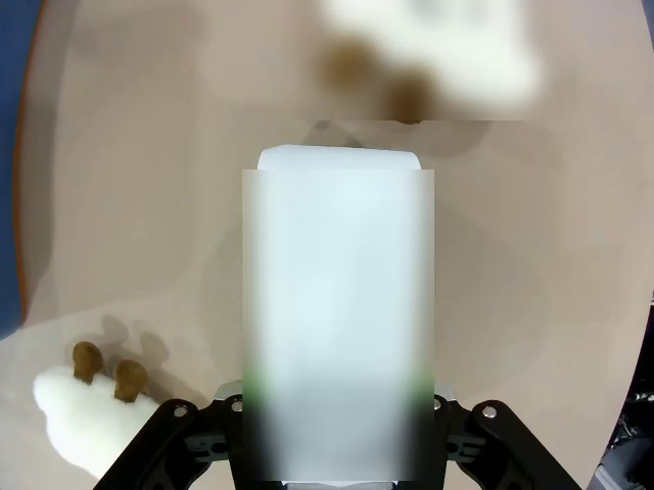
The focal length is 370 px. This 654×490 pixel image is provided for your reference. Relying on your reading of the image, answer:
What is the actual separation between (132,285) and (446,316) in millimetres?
160

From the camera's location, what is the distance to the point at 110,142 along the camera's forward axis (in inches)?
6.36

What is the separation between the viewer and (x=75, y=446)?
0.158 m

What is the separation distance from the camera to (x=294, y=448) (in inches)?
3.92

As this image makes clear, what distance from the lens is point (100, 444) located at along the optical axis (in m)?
0.156

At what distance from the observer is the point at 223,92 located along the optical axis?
0.511 feet

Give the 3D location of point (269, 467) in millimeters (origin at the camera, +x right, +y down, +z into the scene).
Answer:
(-17, 61, 92)

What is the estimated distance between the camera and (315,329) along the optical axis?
0.104 metres

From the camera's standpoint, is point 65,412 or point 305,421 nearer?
point 305,421

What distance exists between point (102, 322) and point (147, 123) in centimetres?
11.1

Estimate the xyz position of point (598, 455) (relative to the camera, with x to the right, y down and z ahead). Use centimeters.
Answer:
(19.9, 15.0, 18.9)

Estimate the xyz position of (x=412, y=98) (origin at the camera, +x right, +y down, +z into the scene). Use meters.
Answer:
(0.037, -0.068, 0.152)

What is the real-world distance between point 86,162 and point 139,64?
0.059 meters

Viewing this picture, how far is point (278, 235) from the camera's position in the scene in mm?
102

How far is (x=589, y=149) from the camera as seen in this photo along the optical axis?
0.154 m

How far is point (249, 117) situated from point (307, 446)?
5.32 inches

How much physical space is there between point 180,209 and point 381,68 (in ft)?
0.373

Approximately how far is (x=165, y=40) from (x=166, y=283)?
124 mm

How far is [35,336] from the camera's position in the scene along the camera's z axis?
0.185m

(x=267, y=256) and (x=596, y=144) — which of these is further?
(x=596, y=144)

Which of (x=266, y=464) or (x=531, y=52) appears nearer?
(x=266, y=464)
